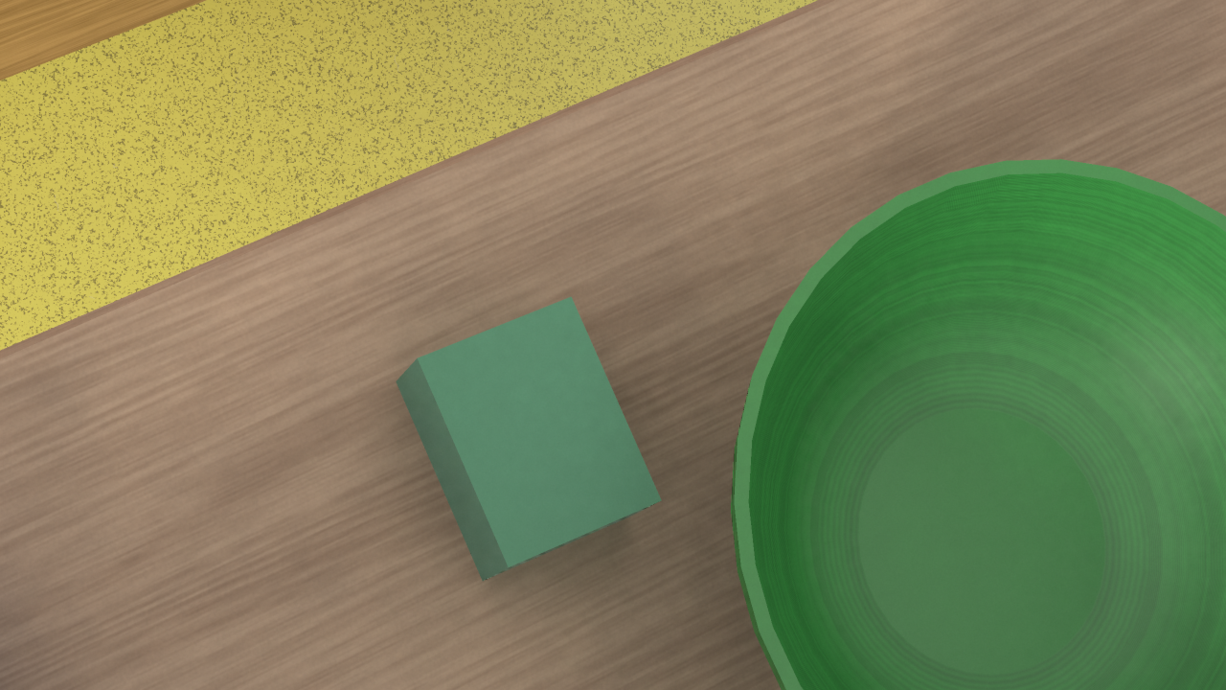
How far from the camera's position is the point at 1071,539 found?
53.3 centimetres

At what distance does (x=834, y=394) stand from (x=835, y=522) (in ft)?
0.092

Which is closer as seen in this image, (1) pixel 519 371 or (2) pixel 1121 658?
(1) pixel 519 371

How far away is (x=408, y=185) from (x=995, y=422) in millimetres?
142

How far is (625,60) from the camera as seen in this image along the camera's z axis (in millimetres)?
1501

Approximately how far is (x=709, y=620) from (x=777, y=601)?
24 millimetres

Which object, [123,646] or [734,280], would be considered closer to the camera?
[123,646]

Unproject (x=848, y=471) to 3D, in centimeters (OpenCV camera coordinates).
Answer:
(5.2, 2.8, 52.2)

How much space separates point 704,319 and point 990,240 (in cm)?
6.5

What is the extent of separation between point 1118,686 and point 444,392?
0.166 meters

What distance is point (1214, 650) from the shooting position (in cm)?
52.1

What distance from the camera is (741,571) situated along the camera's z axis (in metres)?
0.461

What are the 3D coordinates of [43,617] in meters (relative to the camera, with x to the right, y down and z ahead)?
(-0.114, 0.055, 0.475)

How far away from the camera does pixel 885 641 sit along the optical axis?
0.516 meters

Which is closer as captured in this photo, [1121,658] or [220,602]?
[220,602]

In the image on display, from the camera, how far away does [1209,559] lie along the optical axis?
1.739ft

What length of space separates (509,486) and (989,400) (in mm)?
120

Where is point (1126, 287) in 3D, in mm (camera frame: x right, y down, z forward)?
(114, -13, 524)

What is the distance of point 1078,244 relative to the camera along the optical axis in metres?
0.519

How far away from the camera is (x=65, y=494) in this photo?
1.579 feet

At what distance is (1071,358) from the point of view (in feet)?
1.757
